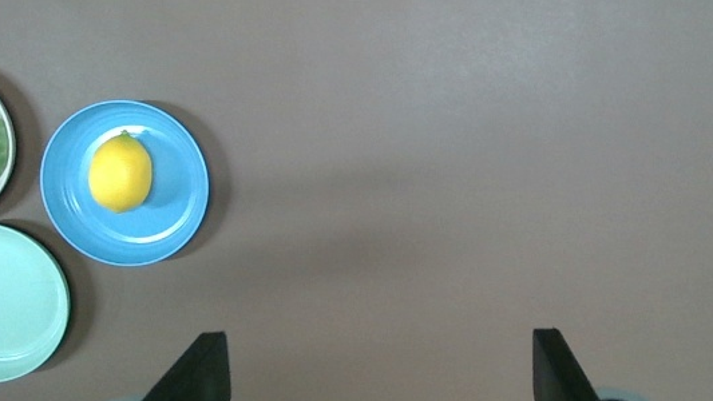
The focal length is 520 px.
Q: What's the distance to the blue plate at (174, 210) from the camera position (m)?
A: 0.624 m
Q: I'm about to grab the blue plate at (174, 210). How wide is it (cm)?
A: 20.0 cm
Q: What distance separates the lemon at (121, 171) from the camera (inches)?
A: 22.2 in
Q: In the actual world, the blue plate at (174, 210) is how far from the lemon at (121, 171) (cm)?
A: 8.4 cm
